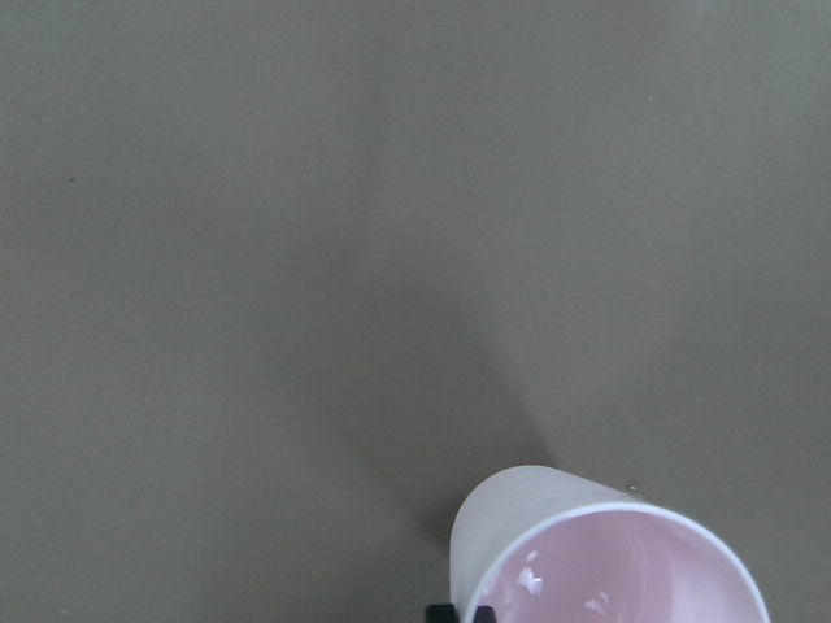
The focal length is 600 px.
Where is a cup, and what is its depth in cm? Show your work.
Position in the image: (552, 545)
Endpoints: (451, 544), (725, 544)
Size in pixels = 725 - 451 = 274 px
True size: about 9.3 cm
Depth = focal length * true size / size in pixels = 600 * 9.3 / 274 = 20.4 cm
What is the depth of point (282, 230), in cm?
23.5
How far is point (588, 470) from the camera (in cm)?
23.6
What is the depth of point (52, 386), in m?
0.23
